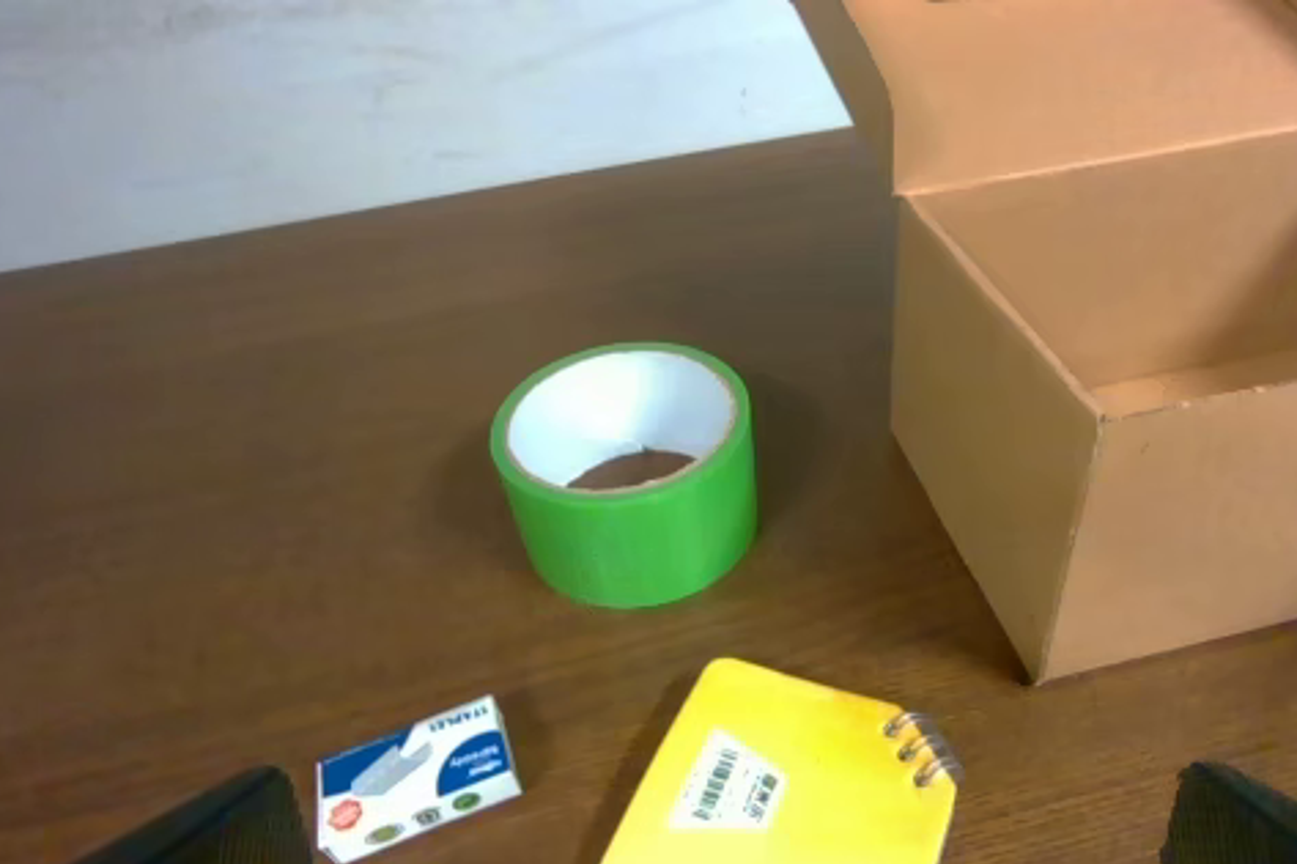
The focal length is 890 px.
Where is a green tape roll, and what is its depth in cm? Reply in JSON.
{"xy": [640, 544], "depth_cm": 28.6}
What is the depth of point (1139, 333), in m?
0.36
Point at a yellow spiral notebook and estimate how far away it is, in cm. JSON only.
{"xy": [774, 854], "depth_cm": 22.4}
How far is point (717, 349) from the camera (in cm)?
41.9
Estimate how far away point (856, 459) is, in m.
0.35
